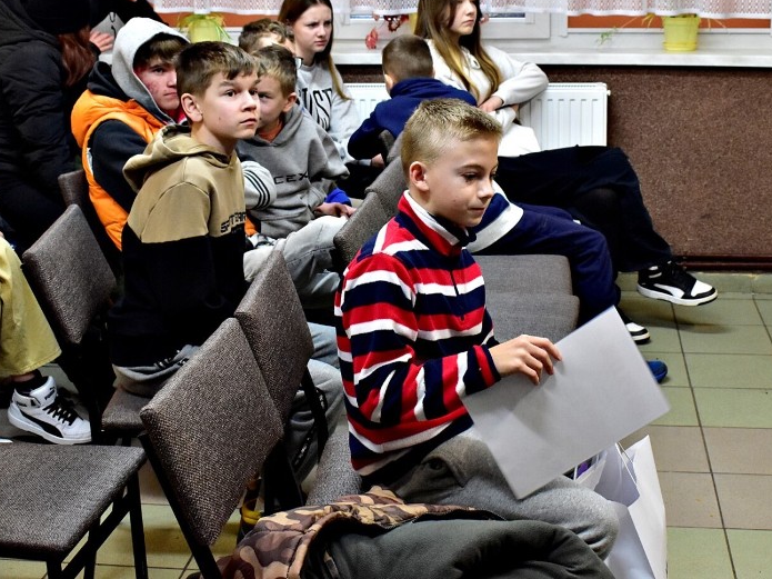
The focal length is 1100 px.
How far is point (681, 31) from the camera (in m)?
4.348
